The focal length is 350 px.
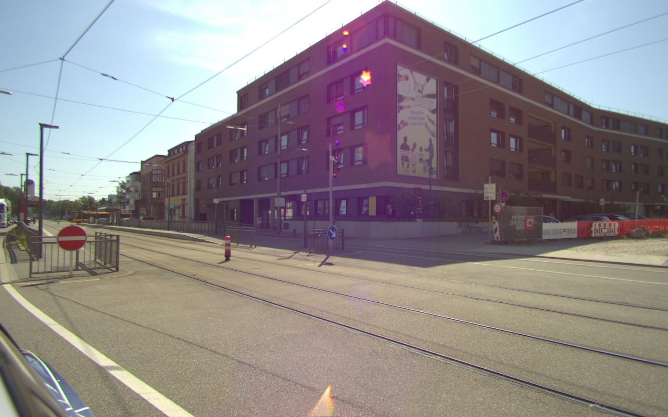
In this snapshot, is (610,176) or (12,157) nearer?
(12,157)

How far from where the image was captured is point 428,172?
2850 centimetres

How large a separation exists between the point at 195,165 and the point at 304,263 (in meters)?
49.4

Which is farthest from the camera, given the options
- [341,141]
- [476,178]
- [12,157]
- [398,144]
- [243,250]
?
[12,157]

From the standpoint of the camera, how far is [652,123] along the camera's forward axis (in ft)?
186

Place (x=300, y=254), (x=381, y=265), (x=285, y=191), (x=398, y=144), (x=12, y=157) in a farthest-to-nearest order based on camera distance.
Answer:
(x=12, y=157) > (x=285, y=191) > (x=398, y=144) > (x=300, y=254) > (x=381, y=265)

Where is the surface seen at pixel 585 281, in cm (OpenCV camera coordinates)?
(588, 165, 795)

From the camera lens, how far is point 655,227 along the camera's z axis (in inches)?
891

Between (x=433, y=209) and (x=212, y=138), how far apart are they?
35814 millimetres

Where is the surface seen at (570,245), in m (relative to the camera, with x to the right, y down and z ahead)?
(12.22, 1.88, 17.53)

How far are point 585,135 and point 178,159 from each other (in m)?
64.0

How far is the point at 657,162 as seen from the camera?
56745 millimetres

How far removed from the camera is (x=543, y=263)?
39.0ft

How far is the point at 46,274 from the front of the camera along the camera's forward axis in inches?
348

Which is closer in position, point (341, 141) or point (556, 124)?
point (341, 141)

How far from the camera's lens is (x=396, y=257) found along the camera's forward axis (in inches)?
515

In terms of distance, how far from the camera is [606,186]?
171ft

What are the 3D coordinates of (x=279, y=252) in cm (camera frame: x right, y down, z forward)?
(-216, 195, 1527)

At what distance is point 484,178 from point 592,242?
14.2 m

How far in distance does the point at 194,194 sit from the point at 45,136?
149 ft

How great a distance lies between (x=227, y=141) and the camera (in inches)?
1833

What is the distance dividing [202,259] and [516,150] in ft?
120

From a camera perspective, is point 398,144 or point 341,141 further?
point 341,141
